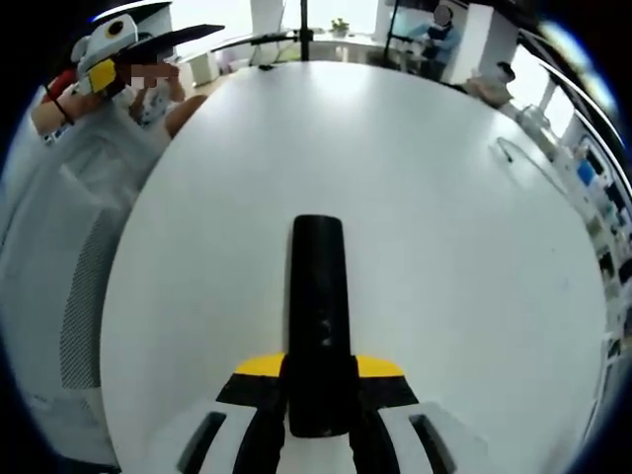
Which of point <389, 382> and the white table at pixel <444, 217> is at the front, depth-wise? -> point <389, 382>
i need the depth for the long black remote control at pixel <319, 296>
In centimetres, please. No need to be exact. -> approximately 12 cm
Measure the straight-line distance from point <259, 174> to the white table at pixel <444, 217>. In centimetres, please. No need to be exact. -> approximately 19 cm
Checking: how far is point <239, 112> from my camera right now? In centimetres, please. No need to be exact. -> approximately 26 cm
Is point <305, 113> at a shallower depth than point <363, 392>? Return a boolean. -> false
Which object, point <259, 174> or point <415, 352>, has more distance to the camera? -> point <259, 174>
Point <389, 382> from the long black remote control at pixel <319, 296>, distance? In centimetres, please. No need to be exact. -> approximately 6 cm
